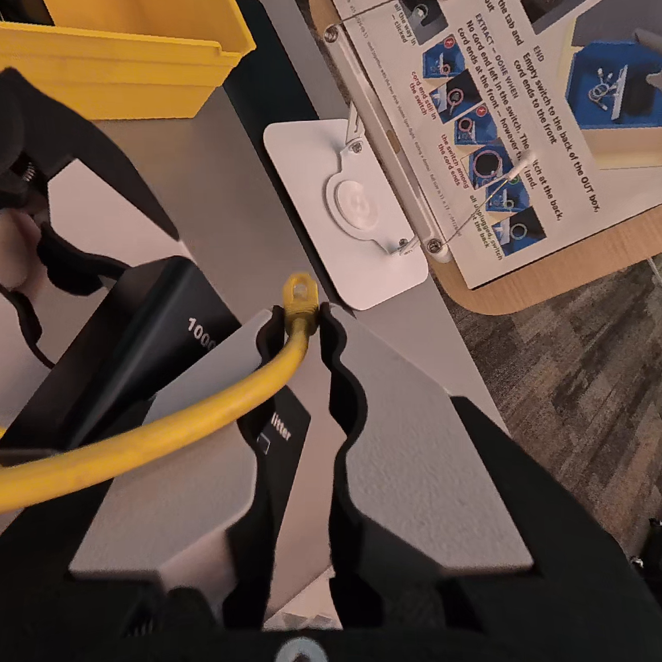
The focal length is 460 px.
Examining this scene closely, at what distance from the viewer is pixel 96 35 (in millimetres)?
293

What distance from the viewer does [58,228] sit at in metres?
0.140

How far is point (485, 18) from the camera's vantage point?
350 mm

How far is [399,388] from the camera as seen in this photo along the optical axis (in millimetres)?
100

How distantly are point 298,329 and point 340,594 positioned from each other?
13.05 inches

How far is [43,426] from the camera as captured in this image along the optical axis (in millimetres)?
95

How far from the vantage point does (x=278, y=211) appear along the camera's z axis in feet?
1.564

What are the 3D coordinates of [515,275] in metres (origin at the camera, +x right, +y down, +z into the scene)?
(0.144, -0.042, 0.374)

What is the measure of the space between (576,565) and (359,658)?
3.5 centimetres

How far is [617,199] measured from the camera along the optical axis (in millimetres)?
338

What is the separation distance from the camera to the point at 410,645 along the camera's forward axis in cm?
5.1

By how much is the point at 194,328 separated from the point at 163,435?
0.049m

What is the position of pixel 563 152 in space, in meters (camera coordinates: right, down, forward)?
(0.165, -0.127, 0.346)

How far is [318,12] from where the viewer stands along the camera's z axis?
39.9 cm

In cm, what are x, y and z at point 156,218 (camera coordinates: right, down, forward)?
(-6.1, -3.8, 15.7)
